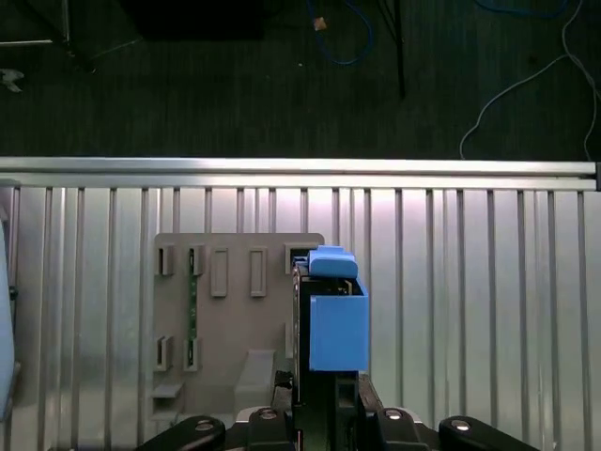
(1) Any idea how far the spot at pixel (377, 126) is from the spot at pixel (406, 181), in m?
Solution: 0.873 m.
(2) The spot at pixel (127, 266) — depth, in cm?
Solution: 45.3 cm.
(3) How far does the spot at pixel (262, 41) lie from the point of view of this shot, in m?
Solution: 1.275 m.
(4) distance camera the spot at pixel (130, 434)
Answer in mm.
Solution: 447 mm.
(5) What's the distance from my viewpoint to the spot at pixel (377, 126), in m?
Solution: 1.278 m.
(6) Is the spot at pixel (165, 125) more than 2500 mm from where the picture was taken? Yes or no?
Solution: No.
